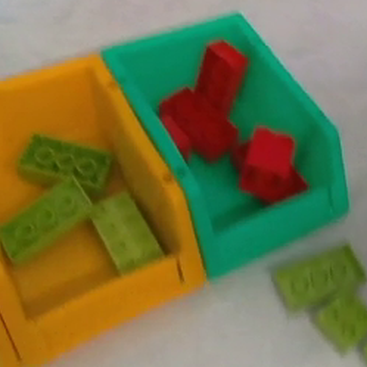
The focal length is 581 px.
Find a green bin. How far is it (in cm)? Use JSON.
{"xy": [261, 236], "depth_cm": 39.5}
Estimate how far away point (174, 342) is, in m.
0.385
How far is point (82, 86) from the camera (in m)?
0.423
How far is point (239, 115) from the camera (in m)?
0.502
